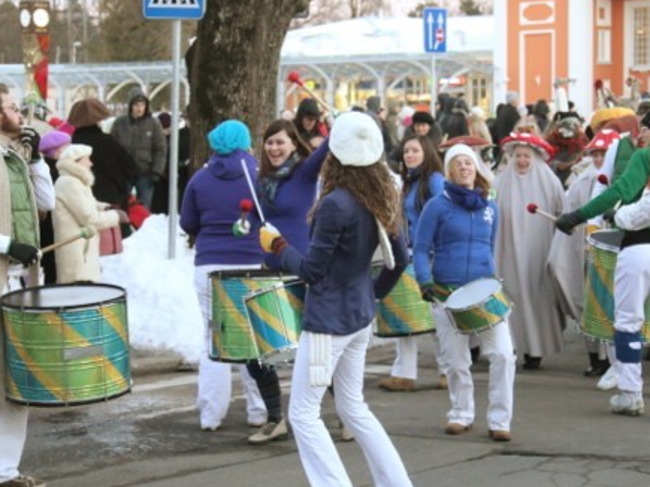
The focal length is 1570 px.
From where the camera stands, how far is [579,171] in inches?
483

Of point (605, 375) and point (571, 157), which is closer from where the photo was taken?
point (605, 375)

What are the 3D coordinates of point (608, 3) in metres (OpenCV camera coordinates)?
(10.59, -8.95, 58.23)

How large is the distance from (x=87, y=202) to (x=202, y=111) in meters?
2.89

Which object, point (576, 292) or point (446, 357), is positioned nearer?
point (446, 357)

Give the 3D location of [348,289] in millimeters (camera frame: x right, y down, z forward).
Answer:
(108, 205, 7060)

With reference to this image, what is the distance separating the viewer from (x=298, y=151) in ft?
31.3

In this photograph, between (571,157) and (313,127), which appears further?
(571,157)

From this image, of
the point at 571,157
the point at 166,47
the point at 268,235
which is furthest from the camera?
the point at 166,47

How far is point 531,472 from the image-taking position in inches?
323

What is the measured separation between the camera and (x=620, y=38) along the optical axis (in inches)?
2288

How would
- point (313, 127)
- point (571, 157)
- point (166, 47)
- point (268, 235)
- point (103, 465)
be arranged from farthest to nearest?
point (166, 47) > point (571, 157) > point (313, 127) > point (103, 465) > point (268, 235)

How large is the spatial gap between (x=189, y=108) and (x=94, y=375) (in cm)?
708

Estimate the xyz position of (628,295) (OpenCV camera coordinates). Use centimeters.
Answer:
(192, 33, 989)

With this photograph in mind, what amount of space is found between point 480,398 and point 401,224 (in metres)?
3.82

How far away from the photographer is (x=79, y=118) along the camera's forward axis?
1506cm

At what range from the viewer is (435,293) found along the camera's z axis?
30.9 feet

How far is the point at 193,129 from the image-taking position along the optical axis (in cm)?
1450

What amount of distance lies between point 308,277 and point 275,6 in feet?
24.4

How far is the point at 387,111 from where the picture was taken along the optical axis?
3004 centimetres

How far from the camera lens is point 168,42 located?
69151mm

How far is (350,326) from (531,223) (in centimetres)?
513

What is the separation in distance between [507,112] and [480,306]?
58.3ft
